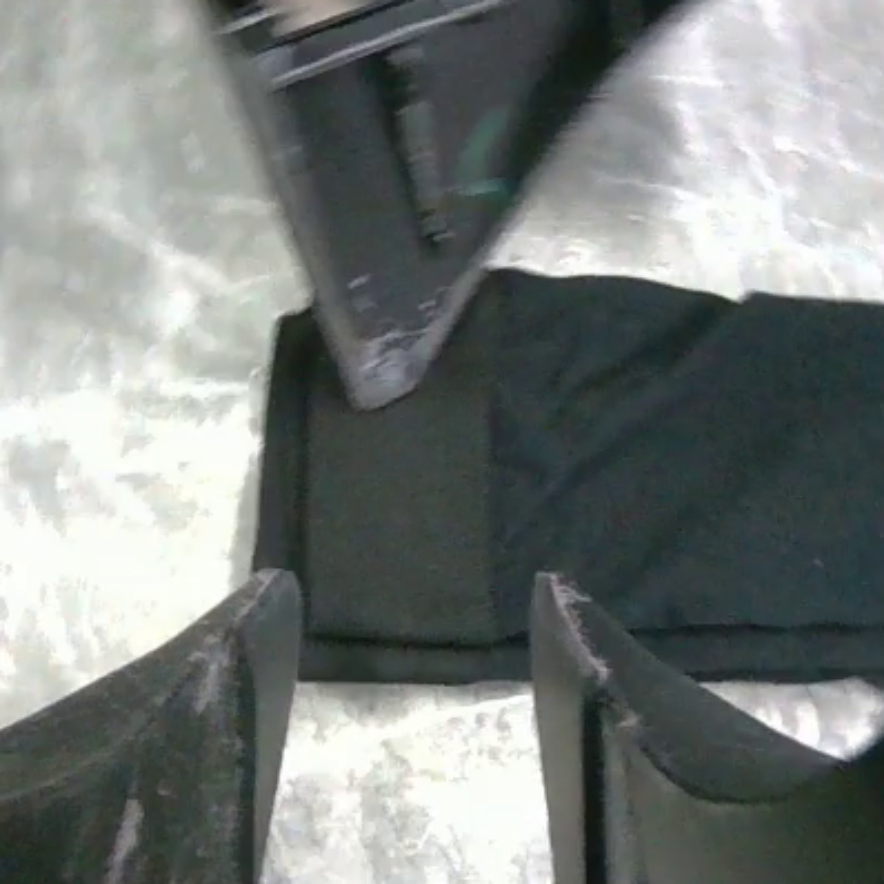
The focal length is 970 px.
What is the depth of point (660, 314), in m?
0.23
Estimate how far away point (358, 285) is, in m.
0.17
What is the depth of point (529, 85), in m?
0.16
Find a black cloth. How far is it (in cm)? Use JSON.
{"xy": [838, 485], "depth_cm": 23.4}
